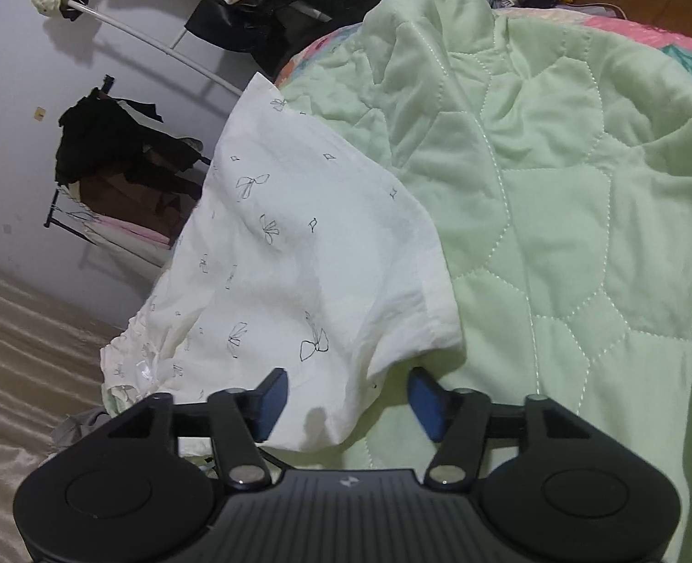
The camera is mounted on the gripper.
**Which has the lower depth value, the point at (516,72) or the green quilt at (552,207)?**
The green quilt at (552,207)

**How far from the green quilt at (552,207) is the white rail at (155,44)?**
About 1340 mm

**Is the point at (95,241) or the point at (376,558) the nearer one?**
The point at (376,558)

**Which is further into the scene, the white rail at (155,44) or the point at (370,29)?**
The white rail at (155,44)

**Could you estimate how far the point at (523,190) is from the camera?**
About 167 mm

